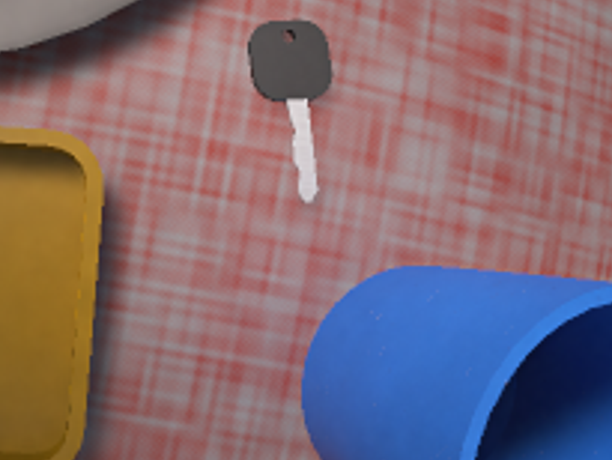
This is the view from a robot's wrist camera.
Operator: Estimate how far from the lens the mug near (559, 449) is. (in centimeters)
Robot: 23.3 centimeters.
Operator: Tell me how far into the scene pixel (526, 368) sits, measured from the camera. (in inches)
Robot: 10.1 inches.
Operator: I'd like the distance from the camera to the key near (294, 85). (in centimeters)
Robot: 24.7 centimeters.
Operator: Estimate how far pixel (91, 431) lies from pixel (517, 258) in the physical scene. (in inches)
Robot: 5.6 inches.
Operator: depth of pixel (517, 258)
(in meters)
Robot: 0.270 meters.
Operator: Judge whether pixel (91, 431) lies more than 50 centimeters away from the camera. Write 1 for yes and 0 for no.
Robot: 0
